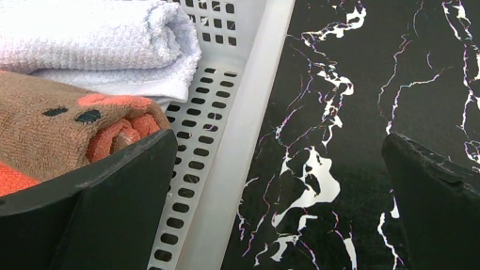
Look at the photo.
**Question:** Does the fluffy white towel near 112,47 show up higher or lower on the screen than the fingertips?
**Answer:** higher

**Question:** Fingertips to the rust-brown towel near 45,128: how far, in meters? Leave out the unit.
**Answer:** 0.118

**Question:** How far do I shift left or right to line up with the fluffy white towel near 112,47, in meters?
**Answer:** left by 0.108

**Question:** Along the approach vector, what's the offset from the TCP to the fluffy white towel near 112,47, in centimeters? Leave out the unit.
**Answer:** 9.2

